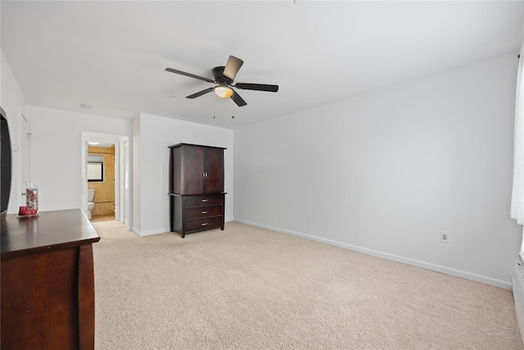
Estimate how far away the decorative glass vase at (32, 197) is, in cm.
166.3
